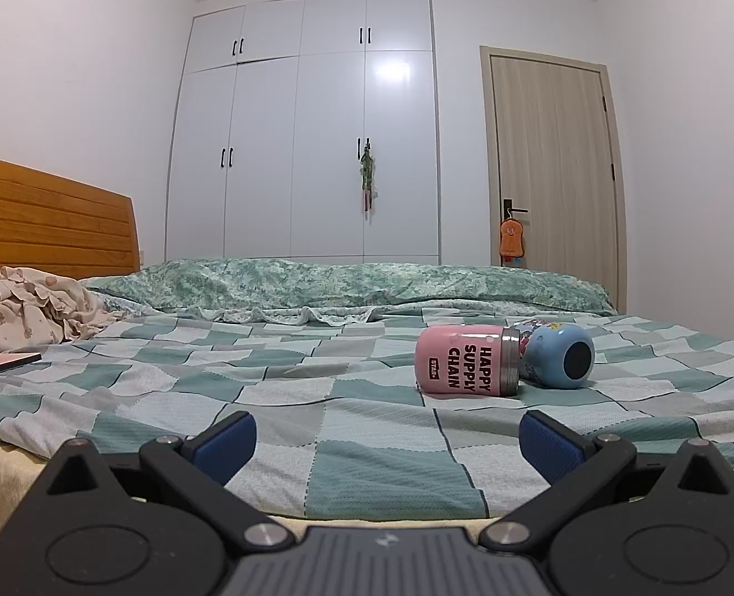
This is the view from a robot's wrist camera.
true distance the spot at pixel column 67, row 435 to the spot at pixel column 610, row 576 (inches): 13.9
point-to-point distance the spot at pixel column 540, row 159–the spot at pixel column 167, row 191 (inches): 91.0
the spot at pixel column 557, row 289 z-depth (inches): 44.9
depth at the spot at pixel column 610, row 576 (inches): 1.6
